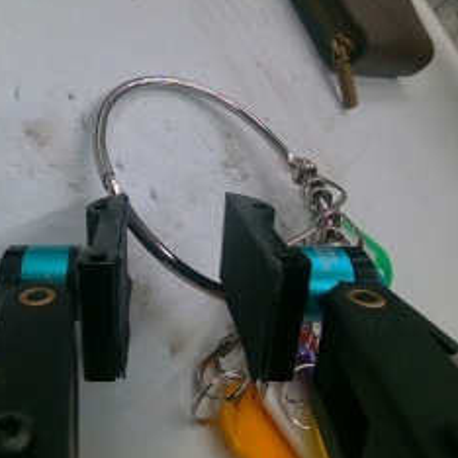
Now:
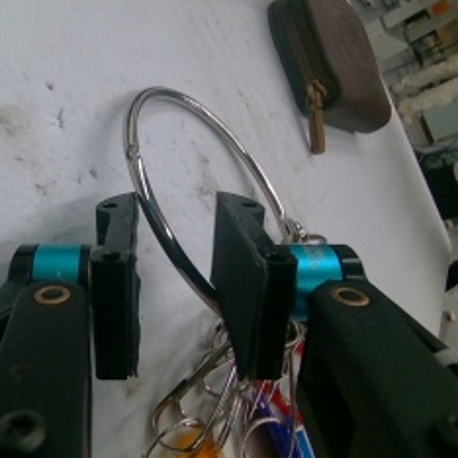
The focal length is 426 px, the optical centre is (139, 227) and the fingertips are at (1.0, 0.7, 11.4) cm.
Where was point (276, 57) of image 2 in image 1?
[296, 18]
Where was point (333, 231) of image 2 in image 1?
[378, 184]
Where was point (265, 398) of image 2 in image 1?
[304, 345]
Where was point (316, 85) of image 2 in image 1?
[339, 38]
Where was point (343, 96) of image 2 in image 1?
[370, 44]
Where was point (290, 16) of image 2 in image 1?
out of view
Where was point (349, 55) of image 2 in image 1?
[373, 0]
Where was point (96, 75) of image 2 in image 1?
[112, 77]
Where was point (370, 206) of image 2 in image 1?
[422, 151]
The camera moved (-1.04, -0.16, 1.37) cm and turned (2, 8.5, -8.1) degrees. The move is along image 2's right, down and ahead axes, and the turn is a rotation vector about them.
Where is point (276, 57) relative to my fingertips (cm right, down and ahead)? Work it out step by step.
Match in image 1: (296, 18)
Lens distortion: small
With the camera's turn undone = (296, 18) rotated by (-2, -8.5, 8.1) degrees = (251, 63)
Parallax in x = 251 − 276 = -25 px
Pixels from centre = 251 − 139 = 112 px
Depth = (focal length × move right − pixels from centre × move ahead) / parallax = (426 × (-1.04) − 112 × 1.37) / (-25) = (-443.04 − 153.44) / (-25) = -596.48 / (-25) = 23.9 cm
Right of the camera = (x − centre x) × depth / focal length = (276 − 139) × 23.9 / 426 = 7.7 cm
Down from the camera = (y − centre y) × depth / focal length = (57 − 227) × 23.9 / 426 = -9.5 cm
From the fingertips = (right, down, depth) − fingertips = (7.7, -9.5, 23.9) − (1.0, 0.7, 11.4) = (6.7, -10.2, 12.5) cm
Between the fingers? no
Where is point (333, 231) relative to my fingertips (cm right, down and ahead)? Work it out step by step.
Match in image 1: (378, 184)
Lens distortion: small
With the camera's turn undone = (378, 184) rotated by (-2, -8.5, 8.1) degrees = (303, 229)
Parallax in x = 303 − 333 = -30 px
Pixels from centre = 303 − 139 = 164 px
Depth = (focal length × move right − pixels from centre × move ahead) / parallax = (426 × (-1.04) − 164 × 1.37) / (-30) = (-443.04 − 224.68) / (-30) = -667.72 / (-30) = 22.3 cm
Right of the camera = (x − centre x) × depth / focal length = (333 − 139) × 22.3 / 426 = 10.2 cm
Down from the camera = (y − centre y) × depth / focal length = (231 − 227) × 22.3 / 426 = 0.2 cm
From the fingertips = (right, down, depth) − fingertips = (10.2, 0.2, 22.3) − (1.0, 0.7, 11.4) = (9.2, -0.5, 10.9) cm
Between the fingers? no
